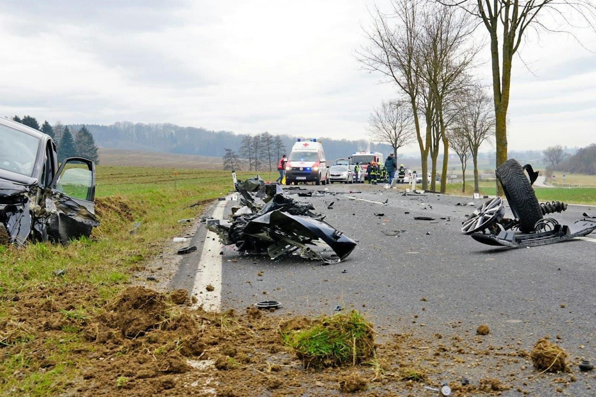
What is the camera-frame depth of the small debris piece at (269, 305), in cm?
423.4
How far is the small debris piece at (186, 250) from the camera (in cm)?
712.9
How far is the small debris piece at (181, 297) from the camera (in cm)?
429.3
